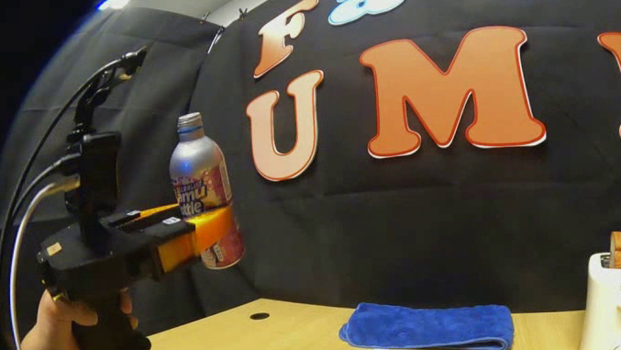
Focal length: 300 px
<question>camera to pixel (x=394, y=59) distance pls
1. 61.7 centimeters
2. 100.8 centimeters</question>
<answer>1</answer>
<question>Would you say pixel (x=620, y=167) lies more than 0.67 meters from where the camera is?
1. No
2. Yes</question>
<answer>1</answer>
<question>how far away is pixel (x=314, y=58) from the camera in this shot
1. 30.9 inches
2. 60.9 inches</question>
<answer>1</answer>
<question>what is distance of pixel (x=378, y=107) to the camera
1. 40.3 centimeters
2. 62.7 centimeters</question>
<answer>2</answer>
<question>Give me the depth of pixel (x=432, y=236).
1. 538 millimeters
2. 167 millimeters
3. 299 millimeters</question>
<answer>1</answer>
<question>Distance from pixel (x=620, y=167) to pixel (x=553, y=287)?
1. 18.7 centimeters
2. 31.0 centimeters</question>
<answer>2</answer>
